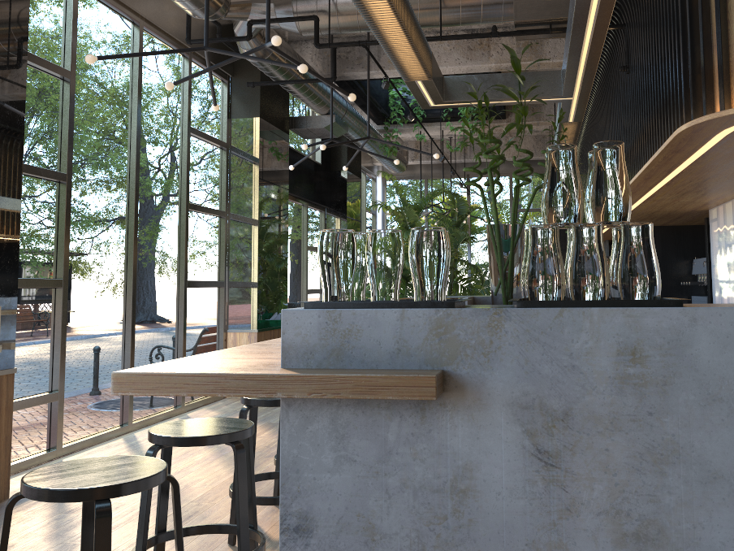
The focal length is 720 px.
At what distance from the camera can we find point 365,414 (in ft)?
6.05

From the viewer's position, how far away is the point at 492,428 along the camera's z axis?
177 cm

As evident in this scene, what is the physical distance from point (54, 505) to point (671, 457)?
3877 millimetres

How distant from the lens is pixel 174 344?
24.8 feet

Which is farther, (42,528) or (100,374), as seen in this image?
(100,374)

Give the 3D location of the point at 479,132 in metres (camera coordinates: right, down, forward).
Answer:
(0.62, -0.79, 3.90)

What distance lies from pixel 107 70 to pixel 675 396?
590 cm

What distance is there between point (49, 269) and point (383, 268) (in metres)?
4.46

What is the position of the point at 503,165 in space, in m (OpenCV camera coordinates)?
(3.05, -2.47, 15.91)

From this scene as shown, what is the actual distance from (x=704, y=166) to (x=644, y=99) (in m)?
0.64

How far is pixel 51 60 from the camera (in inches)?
221

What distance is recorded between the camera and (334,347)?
187cm

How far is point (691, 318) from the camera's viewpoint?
1666 millimetres

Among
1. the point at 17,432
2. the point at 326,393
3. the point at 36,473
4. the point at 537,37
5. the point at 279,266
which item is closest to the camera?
the point at 326,393

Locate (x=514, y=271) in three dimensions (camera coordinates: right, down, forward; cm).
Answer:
(75, -2, 361)

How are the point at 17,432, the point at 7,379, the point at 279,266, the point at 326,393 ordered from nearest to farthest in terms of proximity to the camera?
the point at 326,393 → the point at 7,379 → the point at 17,432 → the point at 279,266

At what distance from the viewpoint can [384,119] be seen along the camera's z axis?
11871 millimetres

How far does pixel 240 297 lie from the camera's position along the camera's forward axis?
28.1 feet

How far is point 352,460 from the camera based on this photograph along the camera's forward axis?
1.85 meters

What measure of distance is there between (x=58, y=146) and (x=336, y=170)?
7054 mm

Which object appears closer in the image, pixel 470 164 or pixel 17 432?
pixel 17 432

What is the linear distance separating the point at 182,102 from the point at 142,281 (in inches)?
78.6

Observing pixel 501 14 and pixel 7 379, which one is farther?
pixel 501 14
